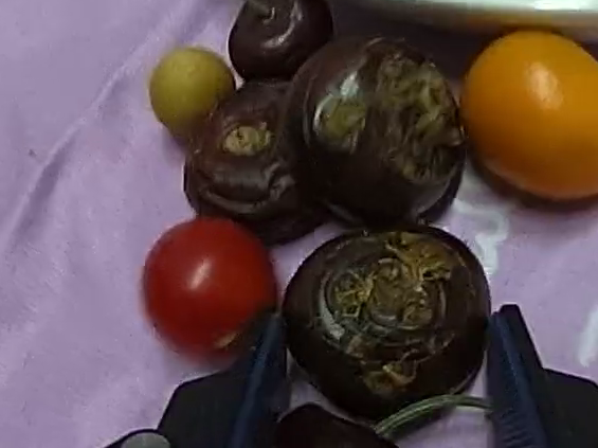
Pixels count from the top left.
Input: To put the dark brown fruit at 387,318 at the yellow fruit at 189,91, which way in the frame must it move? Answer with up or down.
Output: up
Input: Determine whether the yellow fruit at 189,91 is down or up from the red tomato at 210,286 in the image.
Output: up
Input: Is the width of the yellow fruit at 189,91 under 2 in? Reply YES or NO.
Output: YES
